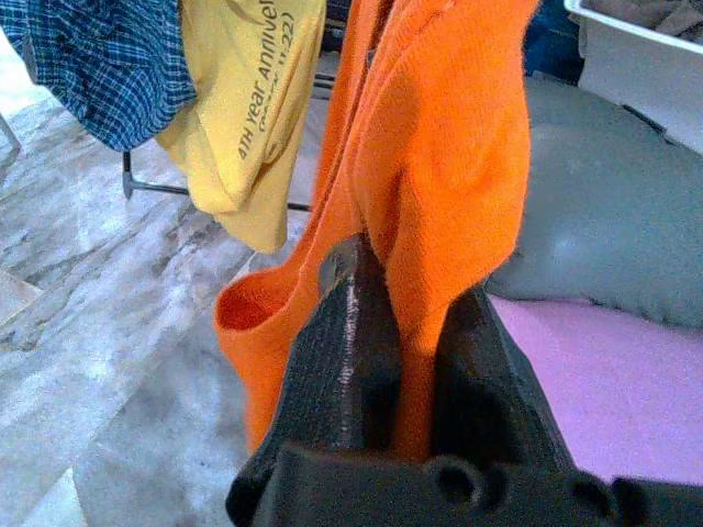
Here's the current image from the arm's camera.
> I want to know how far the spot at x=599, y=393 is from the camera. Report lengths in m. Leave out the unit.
0.462
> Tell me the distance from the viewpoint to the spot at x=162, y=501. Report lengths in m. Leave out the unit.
0.715
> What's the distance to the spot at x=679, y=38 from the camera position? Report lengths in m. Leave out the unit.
0.622
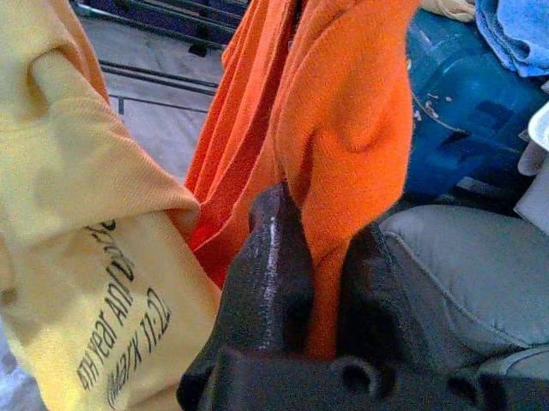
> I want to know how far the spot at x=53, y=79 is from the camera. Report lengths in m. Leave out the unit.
0.145
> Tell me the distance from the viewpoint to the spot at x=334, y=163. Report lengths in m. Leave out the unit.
0.061
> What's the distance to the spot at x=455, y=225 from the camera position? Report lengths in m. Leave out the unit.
0.507
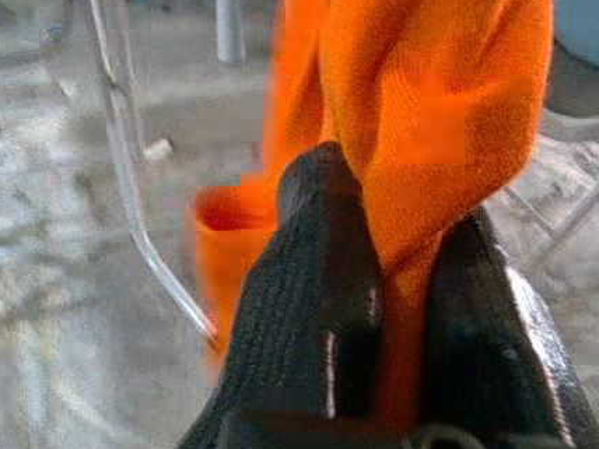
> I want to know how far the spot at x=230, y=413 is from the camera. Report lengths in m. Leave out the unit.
0.069
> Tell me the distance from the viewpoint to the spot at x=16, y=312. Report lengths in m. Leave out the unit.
1.034
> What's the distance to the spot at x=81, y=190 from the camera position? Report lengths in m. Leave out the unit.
1.252
